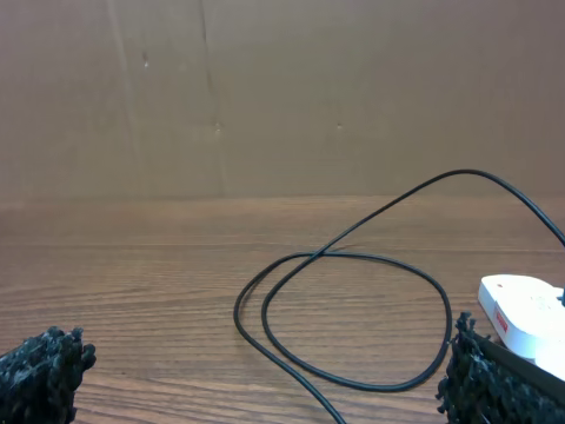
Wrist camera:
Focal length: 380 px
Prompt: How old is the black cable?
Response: The age of the cable cannot be determined from the photo.

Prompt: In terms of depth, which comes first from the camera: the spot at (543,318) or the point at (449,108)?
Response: the spot at (543,318)

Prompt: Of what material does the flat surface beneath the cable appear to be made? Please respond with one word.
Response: Wood

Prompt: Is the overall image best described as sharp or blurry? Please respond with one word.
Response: Sharp

